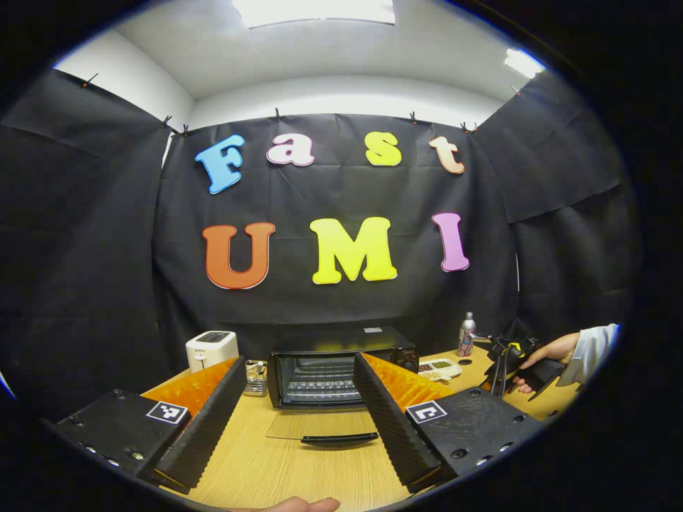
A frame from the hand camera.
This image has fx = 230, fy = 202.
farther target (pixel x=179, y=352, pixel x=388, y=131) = Pixel x=388, y=131
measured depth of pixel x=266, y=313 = 81 cm
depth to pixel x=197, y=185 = 86 cm
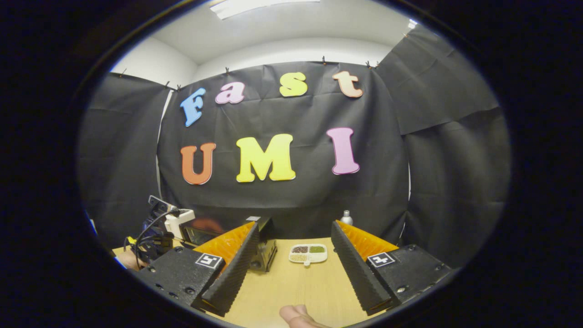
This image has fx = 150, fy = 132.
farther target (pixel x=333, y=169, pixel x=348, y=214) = Pixel x=333, y=169
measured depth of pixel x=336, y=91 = 84 cm
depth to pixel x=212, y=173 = 83 cm
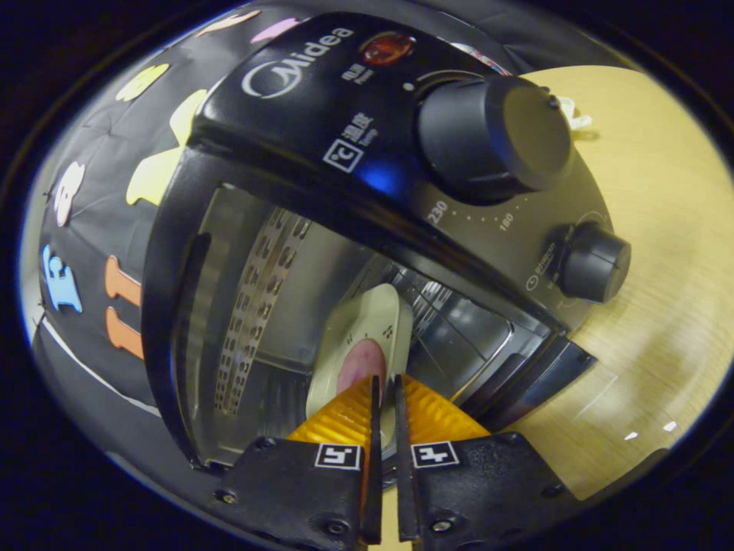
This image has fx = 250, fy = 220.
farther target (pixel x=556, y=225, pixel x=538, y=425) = Pixel x=538, y=425
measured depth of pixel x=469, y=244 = 6 cm
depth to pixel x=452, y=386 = 14 cm
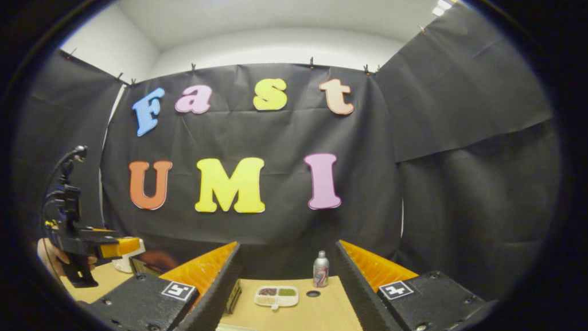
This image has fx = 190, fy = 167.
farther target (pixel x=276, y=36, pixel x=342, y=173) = Pixel x=276, y=36
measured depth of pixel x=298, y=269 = 79 cm
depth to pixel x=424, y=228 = 69 cm
